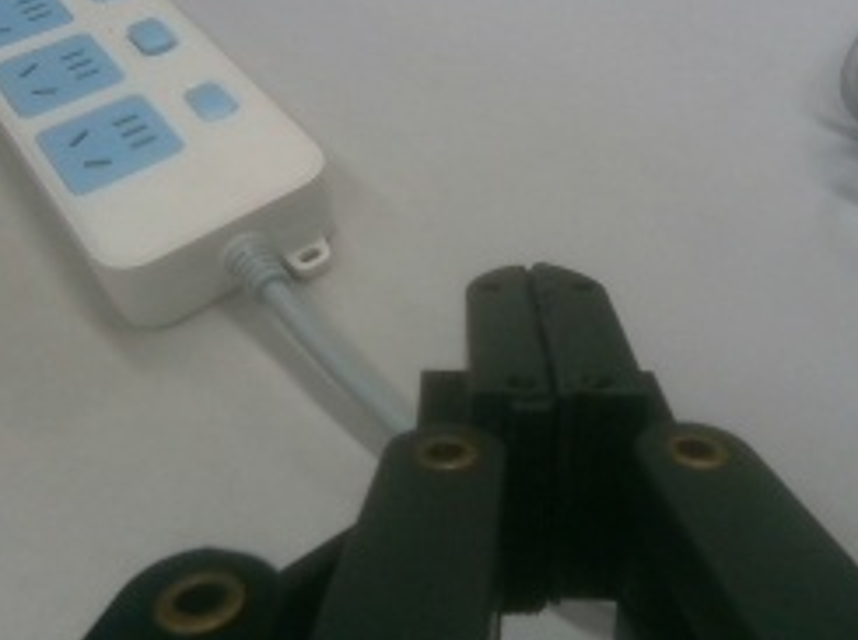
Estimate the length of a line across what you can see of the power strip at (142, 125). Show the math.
True span ≈ 7.0 cm
Edges: (44, 188), (233, 68)
Apparent span = √((233 - 44)² + (188 - 68)²) = 224 px
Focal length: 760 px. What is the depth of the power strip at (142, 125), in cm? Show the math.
Distance = focal length × true span / apparent span = 760 × 7.0 / 224 = 23.8 cm
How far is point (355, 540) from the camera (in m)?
0.061
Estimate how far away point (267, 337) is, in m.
0.220
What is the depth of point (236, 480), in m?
0.193
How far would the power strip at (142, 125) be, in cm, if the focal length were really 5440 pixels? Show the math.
Distance = focal length × true span / apparent span = 5440 × 7.0 / 224 = 170.0 cm
